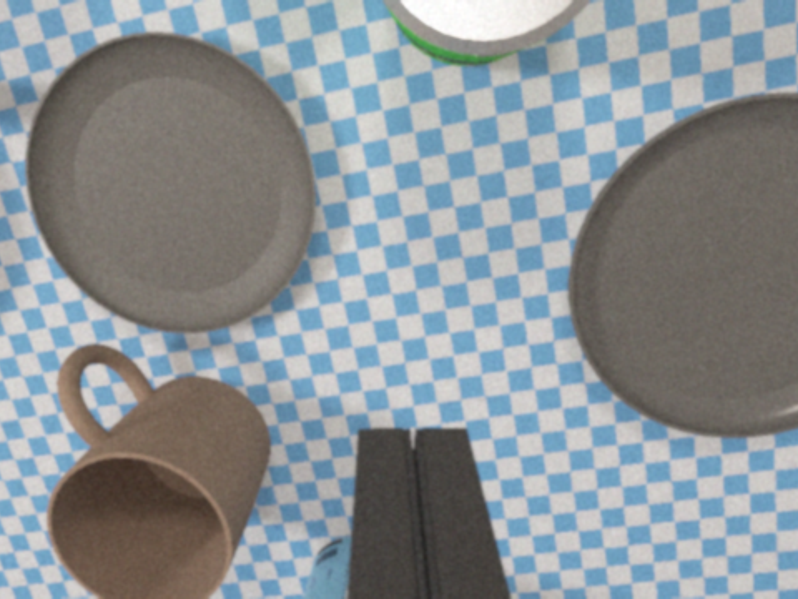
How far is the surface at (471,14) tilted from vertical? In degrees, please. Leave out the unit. 90
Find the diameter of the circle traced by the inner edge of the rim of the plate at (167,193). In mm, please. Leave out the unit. 140
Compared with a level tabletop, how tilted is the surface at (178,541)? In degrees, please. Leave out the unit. 88
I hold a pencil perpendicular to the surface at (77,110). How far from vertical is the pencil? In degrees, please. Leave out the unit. 21
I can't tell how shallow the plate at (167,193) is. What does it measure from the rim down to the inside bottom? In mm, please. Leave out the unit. 11
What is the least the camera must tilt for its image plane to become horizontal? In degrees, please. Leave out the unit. 18
